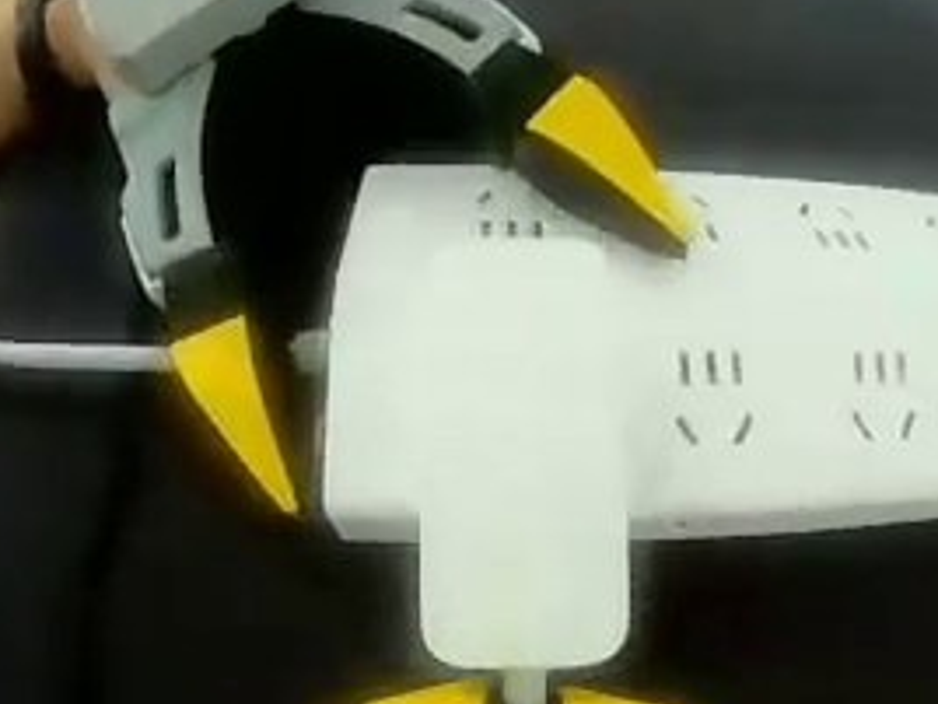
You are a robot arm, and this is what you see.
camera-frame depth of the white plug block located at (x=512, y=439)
It's roughly 11 cm from the lens.
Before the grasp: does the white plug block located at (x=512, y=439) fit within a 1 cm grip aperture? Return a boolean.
false
